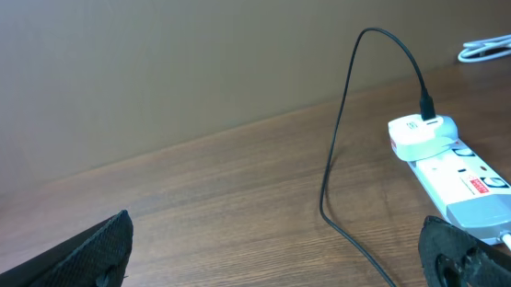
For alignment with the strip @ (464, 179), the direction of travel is right.
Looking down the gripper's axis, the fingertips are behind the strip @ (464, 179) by 7 in.
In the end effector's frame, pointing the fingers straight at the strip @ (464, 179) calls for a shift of 7 in right and 4 in down.
